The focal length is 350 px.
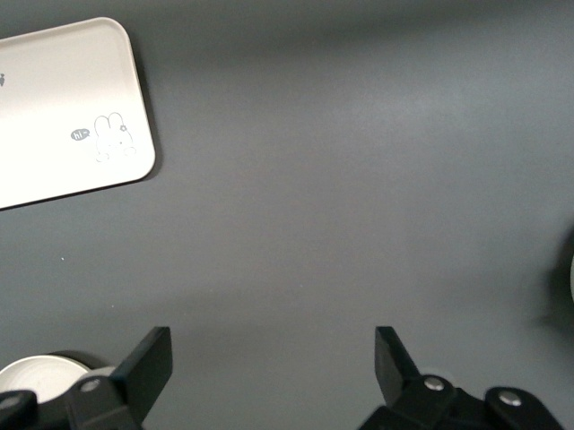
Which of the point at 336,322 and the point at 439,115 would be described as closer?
the point at 439,115

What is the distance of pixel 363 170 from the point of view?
479 mm

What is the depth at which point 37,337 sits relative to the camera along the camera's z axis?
520 millimetres

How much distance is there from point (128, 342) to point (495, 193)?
57.1 centimetres

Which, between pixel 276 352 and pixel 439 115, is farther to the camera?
pixel 276 352

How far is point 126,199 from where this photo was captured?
49.5 cm

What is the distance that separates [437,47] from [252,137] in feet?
0.90

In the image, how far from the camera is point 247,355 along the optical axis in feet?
1.68

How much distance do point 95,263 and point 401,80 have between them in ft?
1.66

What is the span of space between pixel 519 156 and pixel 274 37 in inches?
14.59

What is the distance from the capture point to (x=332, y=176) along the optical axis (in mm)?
482

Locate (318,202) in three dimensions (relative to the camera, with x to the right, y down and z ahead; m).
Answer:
(0.041, -0.020, 0.486)

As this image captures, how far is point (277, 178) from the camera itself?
48.4cm

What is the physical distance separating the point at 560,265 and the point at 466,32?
13.63 inches

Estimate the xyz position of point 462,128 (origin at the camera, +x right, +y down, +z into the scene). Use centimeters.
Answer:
(23.5, -12.0, 46.9)

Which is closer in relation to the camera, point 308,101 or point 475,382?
point 308,101

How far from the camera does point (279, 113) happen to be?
18.73 inches

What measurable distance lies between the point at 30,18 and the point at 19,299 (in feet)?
1.32

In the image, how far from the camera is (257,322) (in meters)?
0.51

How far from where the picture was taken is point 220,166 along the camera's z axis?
48.6 cm

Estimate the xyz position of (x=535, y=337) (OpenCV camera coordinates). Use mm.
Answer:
(354, 174, 493)
